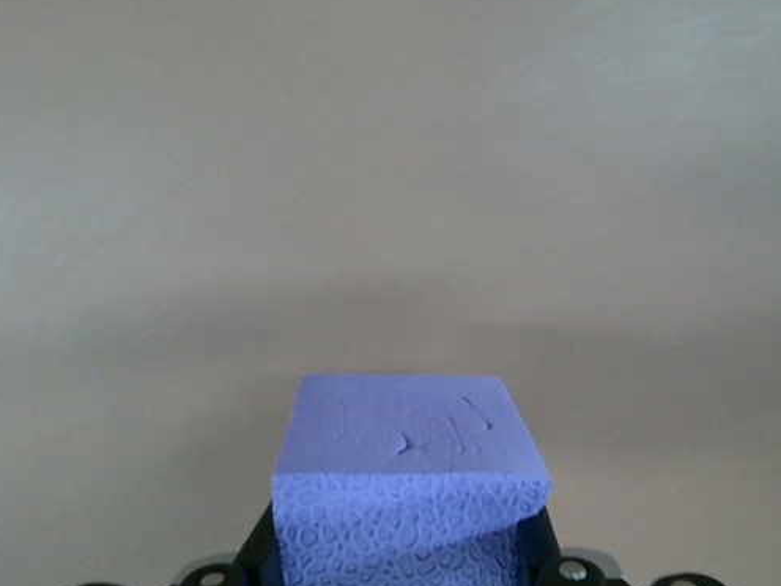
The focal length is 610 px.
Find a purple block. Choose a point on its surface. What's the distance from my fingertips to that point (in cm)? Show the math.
Where the fingertips would meet: pixel (407, 515), depth ≈ 16.4 cm
Purple block: pixel (407, 479), depth ≈ 13.0 cm
Ahead = object depth - fingertip depth = 13.0 - 16.4 = -3.4 cm
Right of the fingertips ≈ 0.2 cm
Down from the fingertips ≈ -2.0 cm
Distance = √(ahead² + right² + down²) = √((-3.4)² + 0.2² + (-2.0)²) = 3.9 cm
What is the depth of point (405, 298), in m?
0.258
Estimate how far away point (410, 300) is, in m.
0.258
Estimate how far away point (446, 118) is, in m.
0.247
